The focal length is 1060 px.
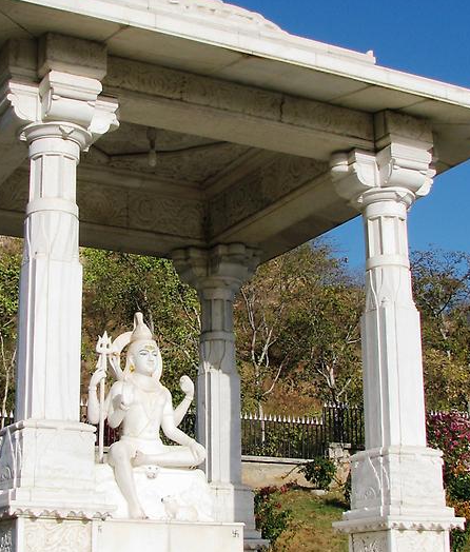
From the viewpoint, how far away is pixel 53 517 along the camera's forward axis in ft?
32.1

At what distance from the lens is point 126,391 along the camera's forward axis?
506 inches

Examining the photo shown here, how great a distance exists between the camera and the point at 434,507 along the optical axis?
11874 millimetres

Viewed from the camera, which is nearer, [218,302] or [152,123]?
[152,123]

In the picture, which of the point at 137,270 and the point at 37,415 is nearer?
the point at 37,415

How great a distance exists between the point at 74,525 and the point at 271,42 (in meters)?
5.51

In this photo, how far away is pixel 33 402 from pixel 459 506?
16461 millimetres

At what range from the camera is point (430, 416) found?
1048 inches

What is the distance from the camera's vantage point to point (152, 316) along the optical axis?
107ft

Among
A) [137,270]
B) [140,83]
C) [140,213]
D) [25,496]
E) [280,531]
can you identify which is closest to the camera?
[25,496]

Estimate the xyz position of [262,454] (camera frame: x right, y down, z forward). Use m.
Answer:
(0.70, 4.45, 26.29)

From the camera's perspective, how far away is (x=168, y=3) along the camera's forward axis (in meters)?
12.8

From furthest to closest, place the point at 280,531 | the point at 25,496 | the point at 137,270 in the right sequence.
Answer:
the point at 137,270 > the point at 280,531 > the point at 25,496

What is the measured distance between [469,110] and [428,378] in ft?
64.2

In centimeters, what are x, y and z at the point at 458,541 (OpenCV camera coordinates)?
(475, 564, 2245)

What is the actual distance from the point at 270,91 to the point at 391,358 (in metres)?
3.42

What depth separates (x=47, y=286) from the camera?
34.7 feet

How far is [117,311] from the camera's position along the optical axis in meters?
34.7

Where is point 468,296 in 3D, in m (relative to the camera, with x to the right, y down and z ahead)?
(8.41, 0.76, 38.79)

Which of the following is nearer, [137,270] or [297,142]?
[297,142]

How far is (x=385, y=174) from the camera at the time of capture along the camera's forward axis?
12972 millimetres

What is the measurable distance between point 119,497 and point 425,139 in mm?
5690

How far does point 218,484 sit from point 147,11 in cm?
710
